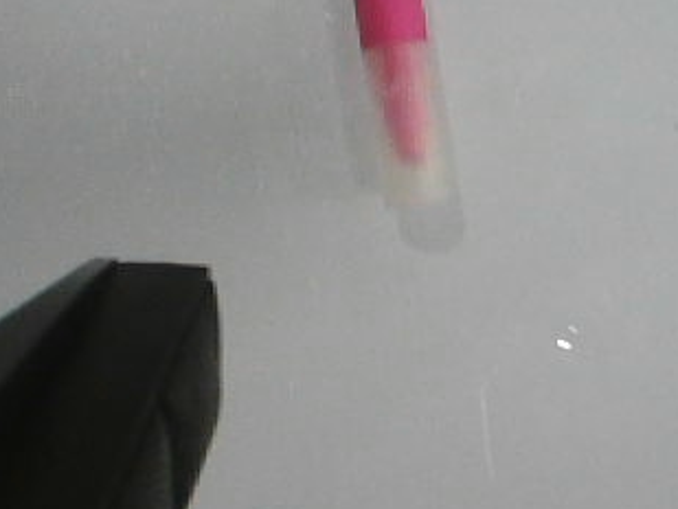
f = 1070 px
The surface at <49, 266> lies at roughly 25.5cm from the camera.
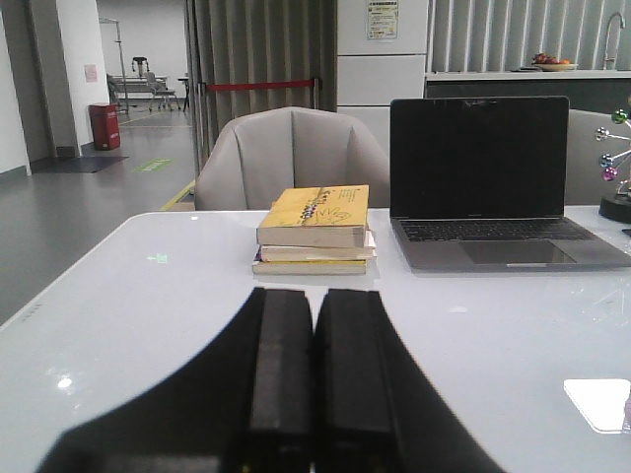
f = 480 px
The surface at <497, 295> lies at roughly 58.5cm from the camera.
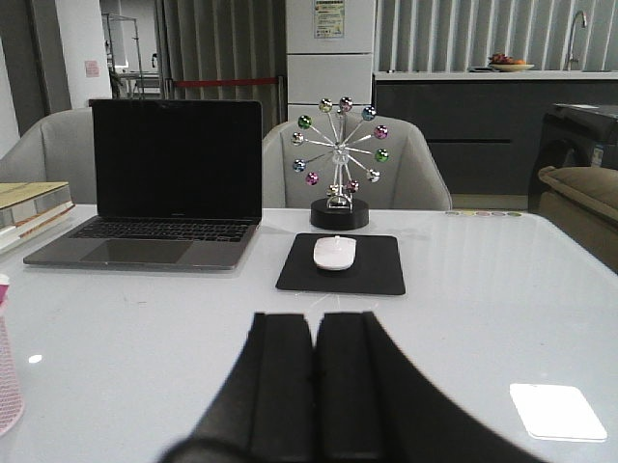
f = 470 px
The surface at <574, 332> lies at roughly 50.4cm from the camera.
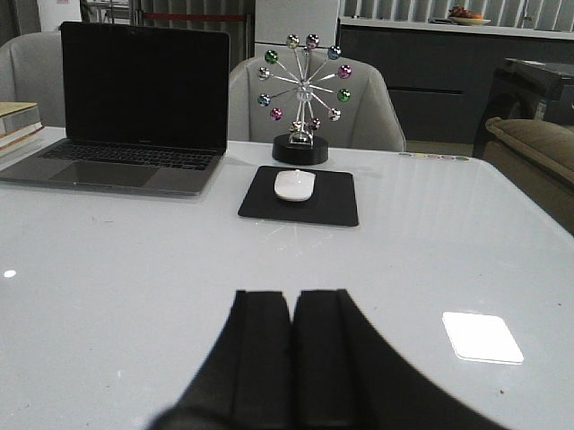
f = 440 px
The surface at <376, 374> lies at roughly 8.1cm from the camera.
